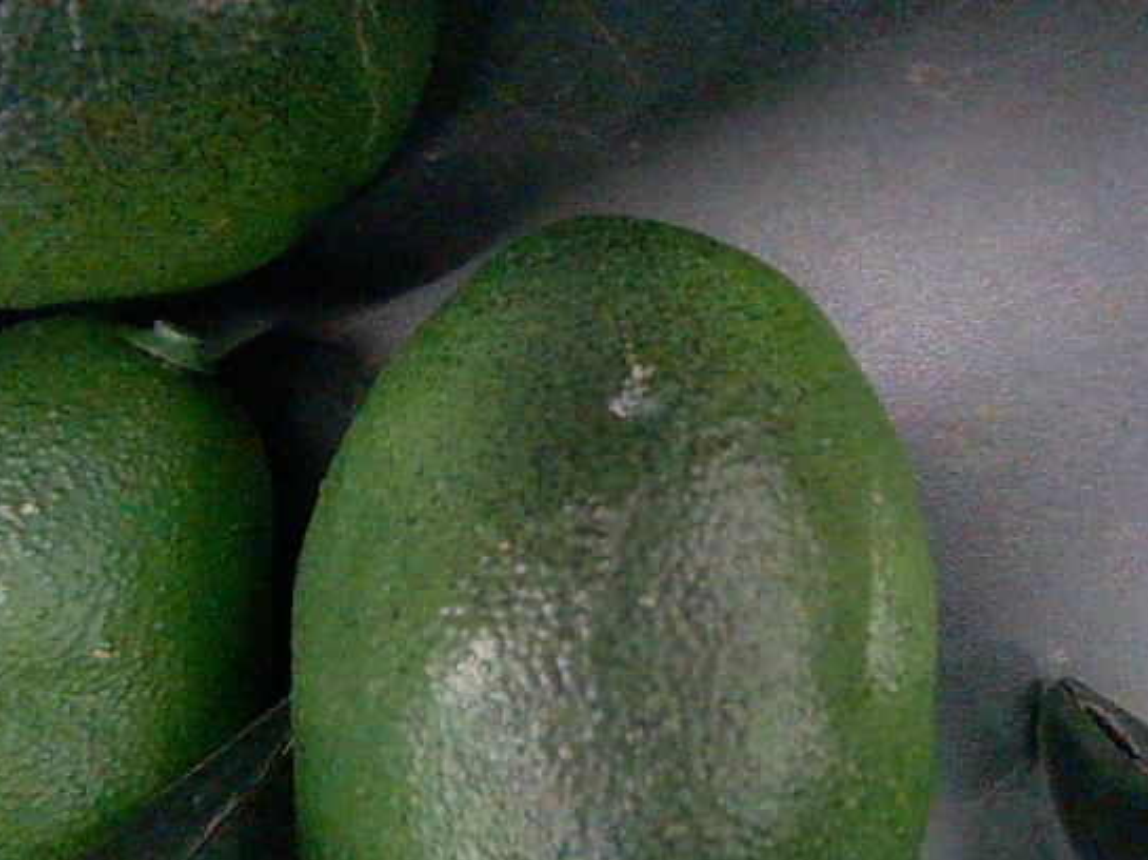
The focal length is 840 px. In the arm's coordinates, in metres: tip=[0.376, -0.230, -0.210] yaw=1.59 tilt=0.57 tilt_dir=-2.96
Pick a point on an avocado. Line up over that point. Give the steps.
Avocado: pixel (614, 601)
Spot straight below the gripper: (692, 704)
Gap right in the image ~ -0.006 m
Gap up in the image ~ 0.015 m
Image right, in the arm's axes = (cos(yaw), sin(yaw)) = (cos(1.59), sin(1.59)) = (-0.019, 1.000)
Image up, in the arm's axes = (-sin(yaw), cos(yaw)) = (-1.000, -0.019)
Move = gap right * image right + gap up * image up = -0.006 * (-0.019, 1.000) + 0.015 * (-1.000, -0.019) = (-0.015, -0.006) m
Target = tip + move = (0.376, -0.230) + (-0.015, -0.006) = (0.361, -0.236) m
Length of the move = sqrt((-0.015)**2 + (-0.006)**2) = 0.016 m
Lined up before the move (within 0.02 m)? 0.016 < 0.02, so yes
